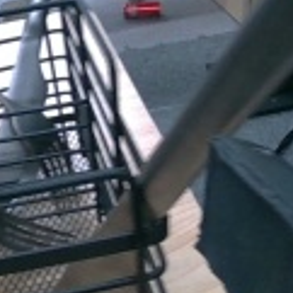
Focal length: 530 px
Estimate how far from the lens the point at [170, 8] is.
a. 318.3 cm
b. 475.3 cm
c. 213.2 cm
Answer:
c
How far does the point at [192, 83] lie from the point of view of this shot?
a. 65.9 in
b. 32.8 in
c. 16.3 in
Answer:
a
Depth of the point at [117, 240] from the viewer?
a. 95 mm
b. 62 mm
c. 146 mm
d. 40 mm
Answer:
c
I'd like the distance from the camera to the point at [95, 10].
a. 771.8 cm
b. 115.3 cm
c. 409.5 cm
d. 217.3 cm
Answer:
d
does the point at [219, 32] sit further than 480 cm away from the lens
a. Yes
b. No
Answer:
b
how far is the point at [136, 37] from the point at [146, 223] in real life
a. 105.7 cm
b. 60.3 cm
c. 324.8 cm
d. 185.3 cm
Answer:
d
